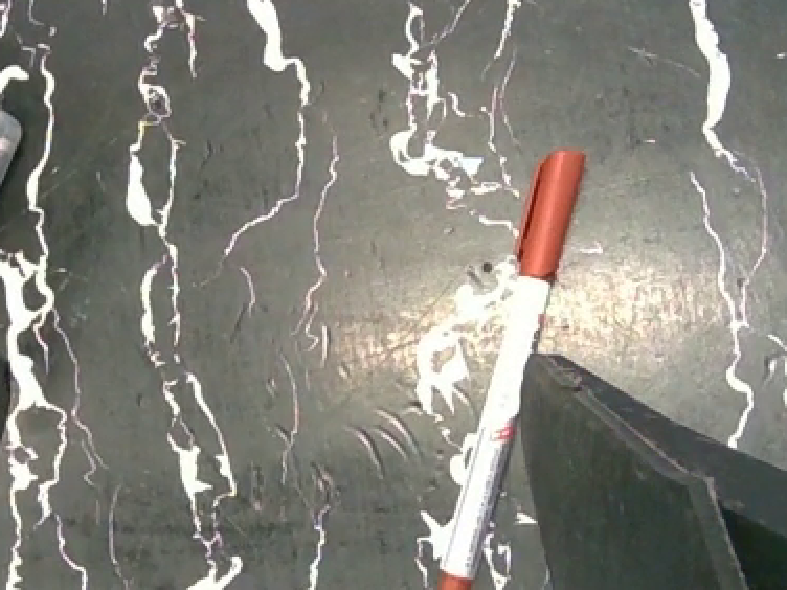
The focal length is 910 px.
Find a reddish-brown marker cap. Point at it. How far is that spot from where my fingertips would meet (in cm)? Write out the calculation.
Where the fingertips would meet: pixel (256, 372), depth ≈ 14.9 cm
Reddish-brown marker cap: pixel (559, 170), depth ≈ 28.3 cm
Ahead = object depth - fingertip depth = 28.3 - 14.9 = 13.4 cm
Right of the fingertips ≈ 8.7 cm
Down from the fingertips ≈ -4.7 cm
Distance = √(ahead² + right² + down²) = √(13.4² + 8.7² + (-4.7)²) = 16.7 cm
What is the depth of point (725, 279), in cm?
27.3
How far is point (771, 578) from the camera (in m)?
0.072
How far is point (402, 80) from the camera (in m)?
0.312
